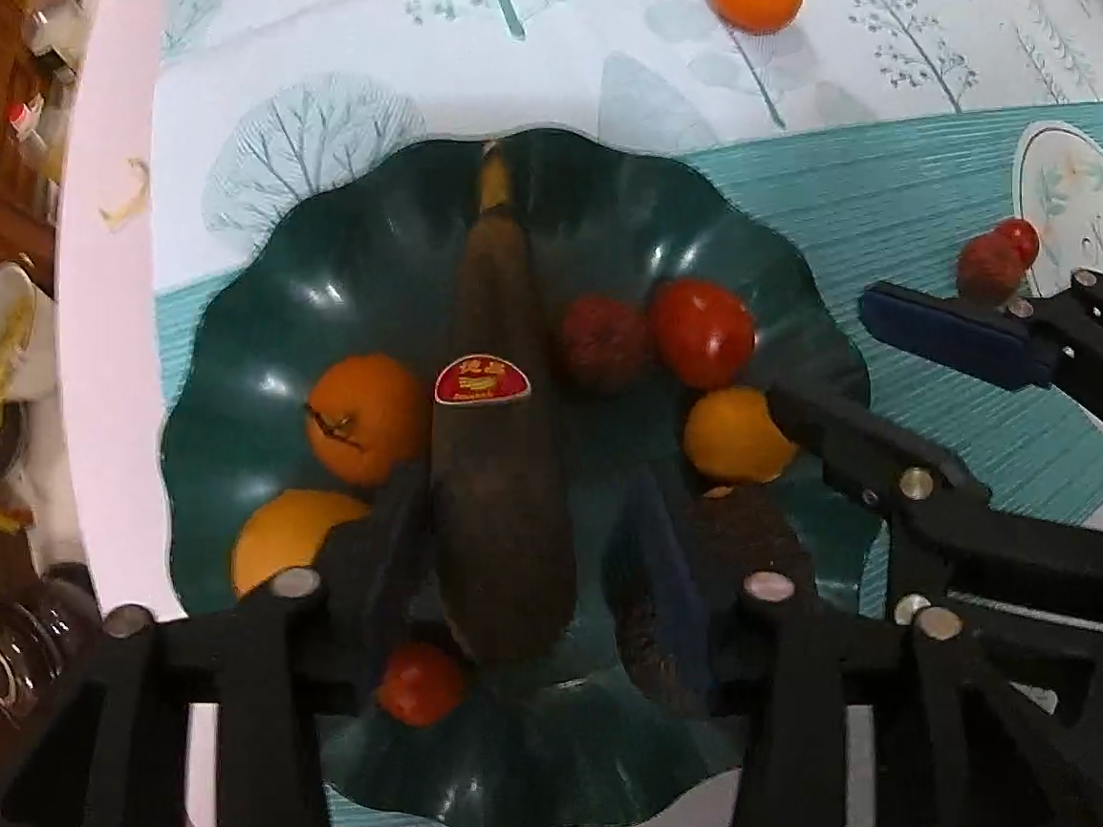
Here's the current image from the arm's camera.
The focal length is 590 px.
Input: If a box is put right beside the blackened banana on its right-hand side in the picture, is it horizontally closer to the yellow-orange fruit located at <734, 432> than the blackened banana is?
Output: Yes
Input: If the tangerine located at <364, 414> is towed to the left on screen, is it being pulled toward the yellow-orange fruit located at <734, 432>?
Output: No
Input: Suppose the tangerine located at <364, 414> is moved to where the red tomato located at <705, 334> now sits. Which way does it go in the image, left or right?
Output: Right
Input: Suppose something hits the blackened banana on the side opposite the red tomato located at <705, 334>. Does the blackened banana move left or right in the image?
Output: Right
